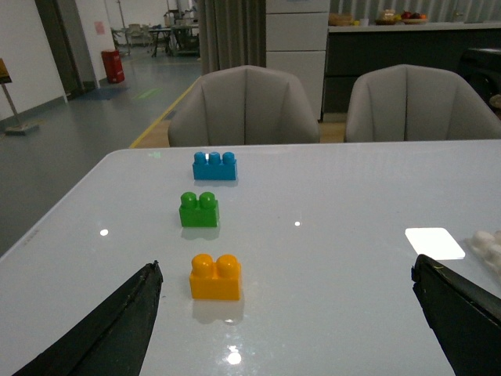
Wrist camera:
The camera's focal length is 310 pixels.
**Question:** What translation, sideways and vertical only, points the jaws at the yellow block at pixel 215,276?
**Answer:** Left 52 millimetres and down 219 millimetres.

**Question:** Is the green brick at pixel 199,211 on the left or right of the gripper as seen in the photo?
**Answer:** Left.

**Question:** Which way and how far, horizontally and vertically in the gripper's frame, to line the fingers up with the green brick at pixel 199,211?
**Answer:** Left 95 millimetres and down 225 millimetres.

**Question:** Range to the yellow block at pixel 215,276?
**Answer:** 395 millimetres.

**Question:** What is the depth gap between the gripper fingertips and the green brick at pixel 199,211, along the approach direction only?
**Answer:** 369 millimetres.

